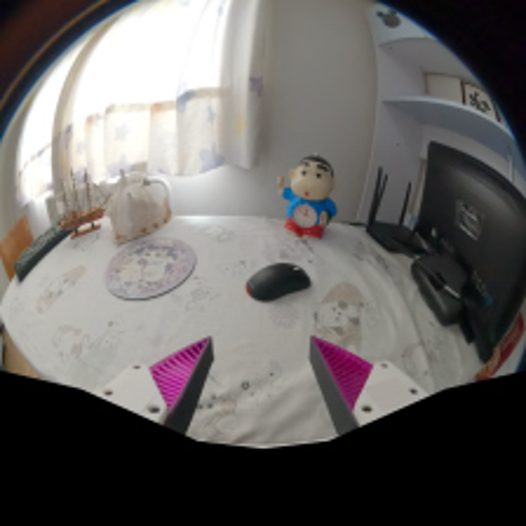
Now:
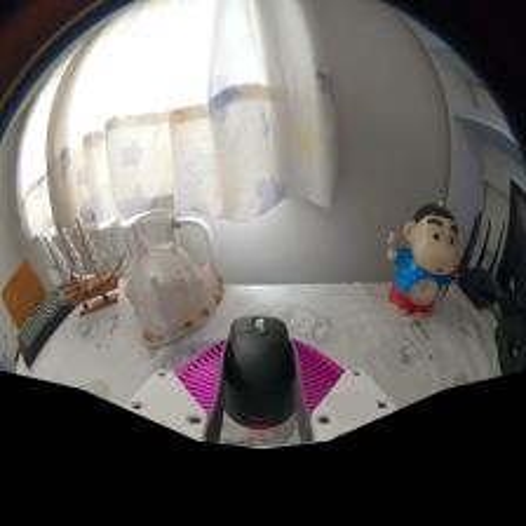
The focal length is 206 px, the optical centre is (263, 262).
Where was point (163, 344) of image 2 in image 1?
[126, 240]
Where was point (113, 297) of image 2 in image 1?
[98, 225]
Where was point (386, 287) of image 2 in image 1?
[285, 220]
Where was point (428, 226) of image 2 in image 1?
[301, 167]
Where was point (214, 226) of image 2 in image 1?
[172, 182]
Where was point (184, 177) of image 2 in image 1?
[155, 148]
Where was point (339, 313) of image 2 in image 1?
[241, 229]
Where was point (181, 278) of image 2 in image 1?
[144, 199]
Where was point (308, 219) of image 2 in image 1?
[242, 181]
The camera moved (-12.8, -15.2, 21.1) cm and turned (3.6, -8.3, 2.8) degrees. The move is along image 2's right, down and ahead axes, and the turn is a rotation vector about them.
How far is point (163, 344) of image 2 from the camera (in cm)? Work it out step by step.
In image 1: (126, 240)
Lens distortion: too large to triangulate
Depth by eye ≈ 30.3 cm
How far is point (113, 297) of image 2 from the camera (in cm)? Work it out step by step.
In image 1: (98, 225)
Lens distortion: too large to triangulate
Depth by eye ≈ 39.5 cm
